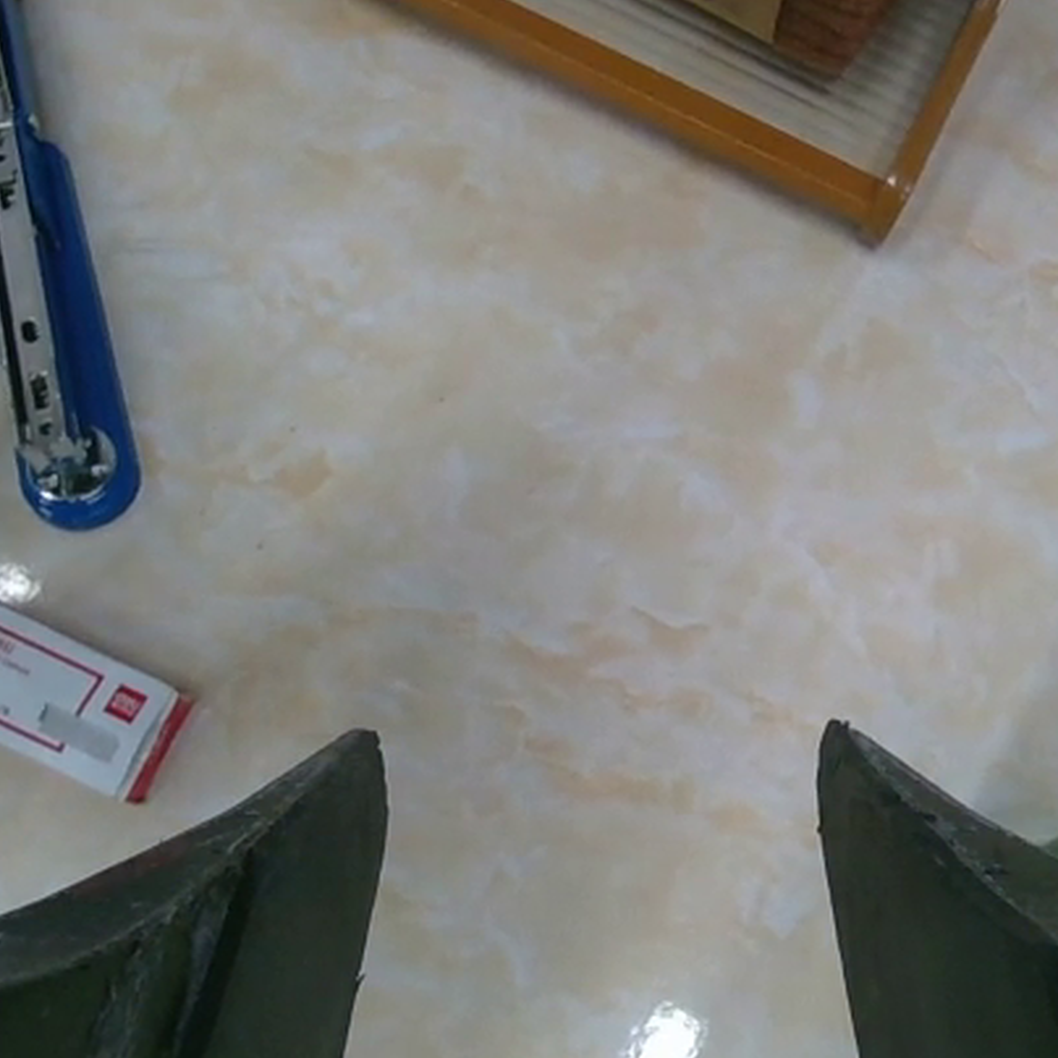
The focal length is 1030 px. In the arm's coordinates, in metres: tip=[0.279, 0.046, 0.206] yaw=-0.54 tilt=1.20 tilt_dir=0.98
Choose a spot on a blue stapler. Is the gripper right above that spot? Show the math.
Blue stapler: at (74, 449)
Where the gripper would land: (534, 867)
Gap right in the image ≈ -0.154 m
Gap up in the image ≈ 0.127 m
Image right, in the arm's axes = (cos(yaw), sin(yaw)) = (cos(-0.54), sin(-0.54)) = (0.858, -0.514)
Image up, in the arm's axes = (-sin(yaw), cos(yaw)) = (0.514, 0.858)
Move = gap right × image right + gap up × image up = -0.154 × (0.858, -0.514) + 0.127 × (0.514, 0.858) = (-0.067, 0.188) m
Goal = tip + move = (0.279, 0.046) + (-0.067, 0.188) = (0.212, 0.234) m
Distance to move = √((-0.067)² + 0.188²) = 0.200 m
Lined up (within 0.02 m)? 0.200 ≥ 0.02, so no
